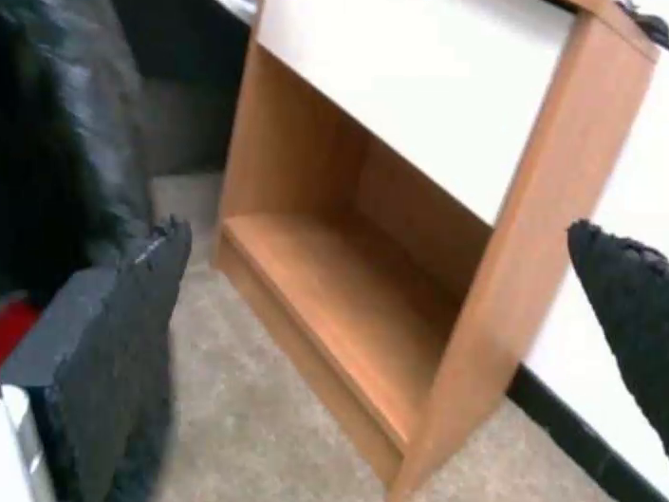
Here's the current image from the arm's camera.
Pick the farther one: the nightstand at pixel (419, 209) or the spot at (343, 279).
The nightstand at pixel (419, 209)
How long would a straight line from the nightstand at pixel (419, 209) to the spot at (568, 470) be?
38 centimeters
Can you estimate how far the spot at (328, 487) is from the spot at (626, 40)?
46 centimeters
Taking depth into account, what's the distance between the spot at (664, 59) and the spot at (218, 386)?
63 centimeters
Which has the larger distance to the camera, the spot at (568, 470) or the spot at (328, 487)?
The spot at (568, 470)
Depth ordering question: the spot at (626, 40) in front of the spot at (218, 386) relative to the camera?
Yes
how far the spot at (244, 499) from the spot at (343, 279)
29 centimeters
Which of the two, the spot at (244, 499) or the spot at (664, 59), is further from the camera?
The spot at (664, 59)
